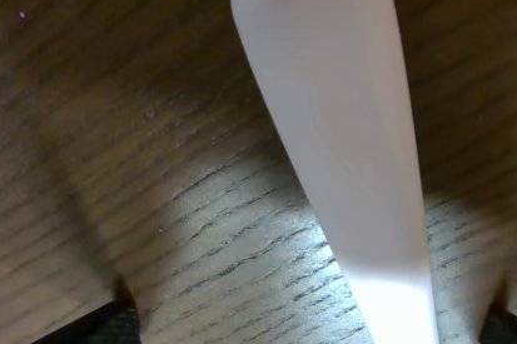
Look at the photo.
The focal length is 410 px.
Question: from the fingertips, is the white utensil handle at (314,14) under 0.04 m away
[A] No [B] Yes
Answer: A

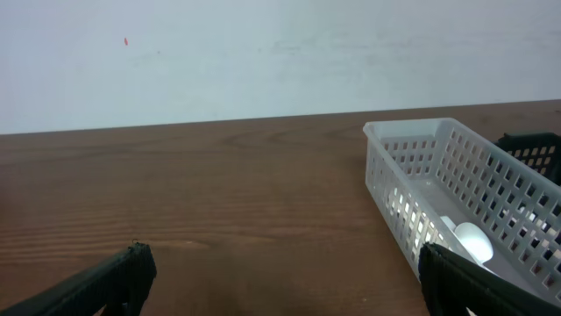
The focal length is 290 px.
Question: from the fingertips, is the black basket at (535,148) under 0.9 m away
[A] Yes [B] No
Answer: A

